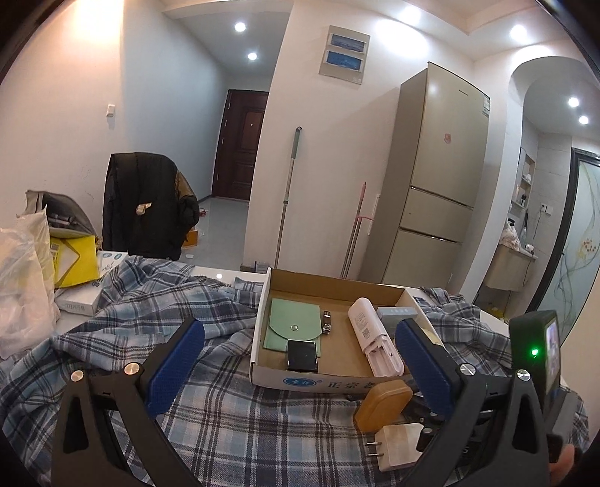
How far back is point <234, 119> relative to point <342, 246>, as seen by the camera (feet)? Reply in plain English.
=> How much farther point <234, 119> is than point <342, 246> from the camera: 6.1 ft.
